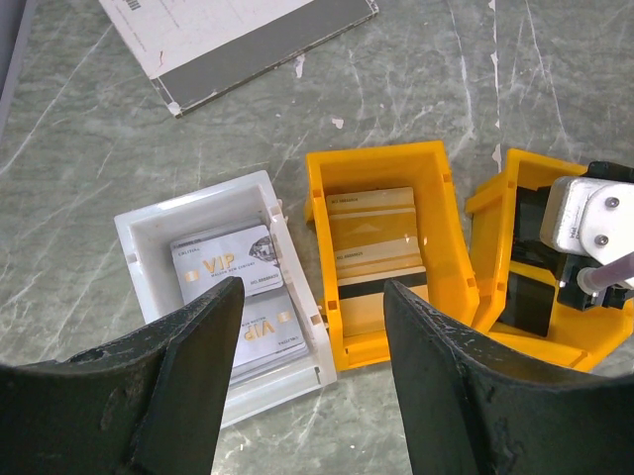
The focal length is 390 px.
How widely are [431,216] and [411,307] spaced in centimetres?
25.4

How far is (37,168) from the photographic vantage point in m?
0.365

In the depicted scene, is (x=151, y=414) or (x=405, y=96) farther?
(x=405, y=96)

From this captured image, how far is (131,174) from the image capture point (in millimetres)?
374

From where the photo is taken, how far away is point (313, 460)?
34.2 centimetres

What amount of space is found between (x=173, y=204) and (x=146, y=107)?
153mm

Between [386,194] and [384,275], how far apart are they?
0.077 m

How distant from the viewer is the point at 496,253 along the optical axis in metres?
0.320

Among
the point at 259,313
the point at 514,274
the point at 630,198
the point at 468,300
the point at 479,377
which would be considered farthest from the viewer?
the point at 514,274

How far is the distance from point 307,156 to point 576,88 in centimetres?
35.9

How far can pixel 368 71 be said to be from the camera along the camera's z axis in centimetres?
42.4

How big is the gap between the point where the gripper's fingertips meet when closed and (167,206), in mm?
193

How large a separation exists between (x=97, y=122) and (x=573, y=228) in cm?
41.0

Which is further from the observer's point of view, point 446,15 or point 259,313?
point 446,15

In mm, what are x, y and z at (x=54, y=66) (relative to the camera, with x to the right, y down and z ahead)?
(-263, -175, 386)

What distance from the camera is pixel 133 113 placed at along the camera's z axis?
386 millimetres

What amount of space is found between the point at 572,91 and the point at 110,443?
1.808ft

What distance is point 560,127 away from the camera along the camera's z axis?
438mm

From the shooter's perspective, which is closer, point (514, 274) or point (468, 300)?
point (468, 300)

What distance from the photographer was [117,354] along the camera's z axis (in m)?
0.076

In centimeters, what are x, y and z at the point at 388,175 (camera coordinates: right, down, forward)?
(6.6, -5.9, 35.5)

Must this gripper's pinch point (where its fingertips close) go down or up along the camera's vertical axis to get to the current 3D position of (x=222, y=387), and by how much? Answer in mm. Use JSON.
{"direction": "down", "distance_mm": 26}

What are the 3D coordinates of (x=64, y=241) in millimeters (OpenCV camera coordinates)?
(-233, 2, 356)

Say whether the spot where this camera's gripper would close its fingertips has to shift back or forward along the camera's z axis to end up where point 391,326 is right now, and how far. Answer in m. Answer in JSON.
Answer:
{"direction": "back", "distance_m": 0.019}

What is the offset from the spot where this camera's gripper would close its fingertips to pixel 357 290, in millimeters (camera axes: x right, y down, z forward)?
(36, 27, 205)

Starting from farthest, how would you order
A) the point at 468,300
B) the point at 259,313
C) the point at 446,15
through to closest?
the point at 446,15, the point at 259,313, the point at 468,300

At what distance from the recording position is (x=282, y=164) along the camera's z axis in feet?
1.289
